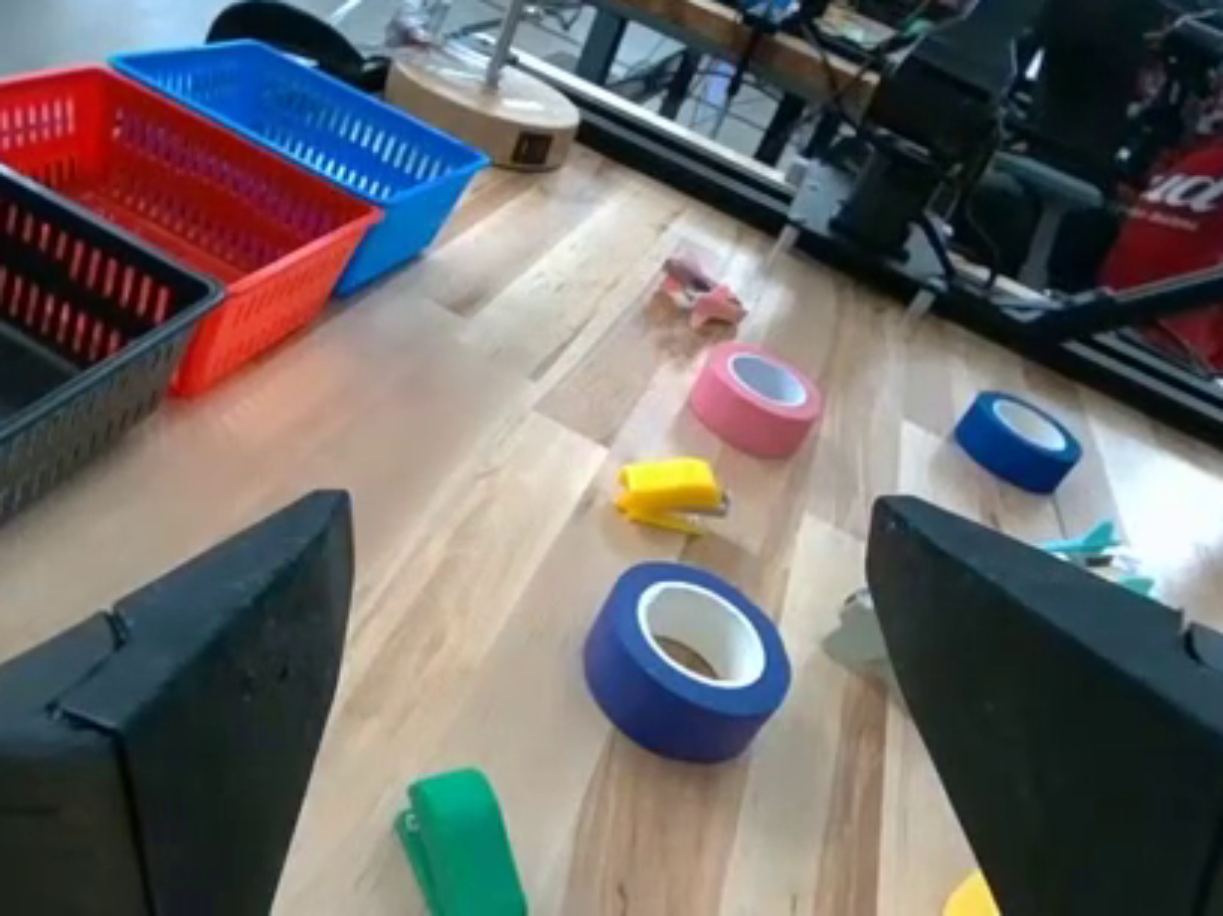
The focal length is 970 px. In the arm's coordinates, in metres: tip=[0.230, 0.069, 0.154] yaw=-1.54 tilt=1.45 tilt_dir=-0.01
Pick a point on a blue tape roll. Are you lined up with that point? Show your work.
Blue tape roll: at (684, 711)
Going straight down, the gripper lands: below the picture
Error right in the picture ≈ 0.083 m
Error up in the picture ≈ 0.121 m
Picture right, in the arm's axes = (cos(yaw), sin(yaw)) = (cos(-1.54), sin(-1.54)) = (0.031, -1.000)
Picture up, in the arm's axes = (-sin(yaw), cos(yaw)) = (1.000, 0.031)
Move = error right * picture right + error up * picture up = 0.083 * (0.031, -1.000) + 0.121 * (1.000, 0.031) = (0.124, -0.079) m
New position = tip + move = (0.230, 0.069) + (0.124, -0.079) = (0.354, -0.010) m
Distance to move = sqrt(0.124^2 + (-0.079)^2) = 0.147 m
Lined up (within 0.02 m)? 0.147 >= 0.02, so no
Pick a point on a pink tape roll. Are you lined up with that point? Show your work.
Pink tape roll: at (756, 398)
Going straight down, the gripper lands: below the picture
Error right in the picture ≈ 0.141 m
Error up in the picture ≈ 0.316 m
Picture right, in the arm's axes = (cos(yaw), sin(yaw)) = (cos(-1.54), sin(-1.54)) = (0.031, -1.000)
Picture up, in the arm's axes = (-sin(yaw), cos(yaw)) = (1.000, 0.031)
Move = error right * picture right + error up * picture up = 0.141 * (0.031, -1.000) + 0.316 * (1.000, 0.031) = (0.320, -0.131) m
New position = tip + move = (0.230, 0.069) + (0.320, -0.131) = (0.550, -0.062) m
Distance to move = sqrt(0.320^2 + (-0.131)^2) = 0.346 m
Lined up (within 0.02 m)? 0.346 >= 0.02, so no
